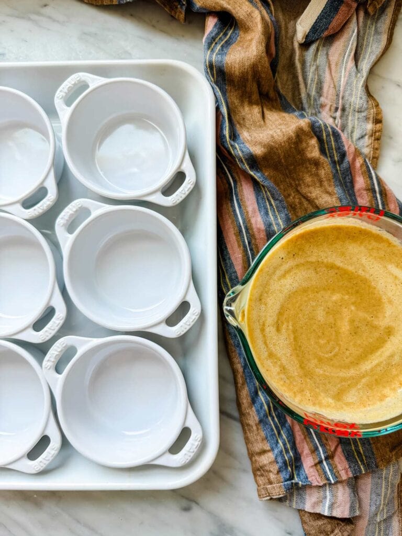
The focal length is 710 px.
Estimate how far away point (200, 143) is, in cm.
55.0
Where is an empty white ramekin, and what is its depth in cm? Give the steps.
Location: (122, 402)
Opposite edges: (50, 349), (195, 453)
Size in the image = sqrt((195 - 50)^2 + (453 - 349)^2) = 178 px
Actual size ≈ 13.9 cm
Distance = focal length * actual size / size in the image = 710 * 13.9 / 178 = 55.4 cm
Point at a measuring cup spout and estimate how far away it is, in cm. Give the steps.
Location: (232, 306)
Opposite edges: (231, 325), (235, 287)
Size in the image = sqrt((235 - 231)^2 + (325 - 287)^2) = 38 px
Actual size ≈ 2.8 cm
Distance = focal length * actual size / size in the image = 710 * 2.8 / 38 = 52.3 cm
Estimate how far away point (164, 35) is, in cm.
58.0
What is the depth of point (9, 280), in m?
0.56
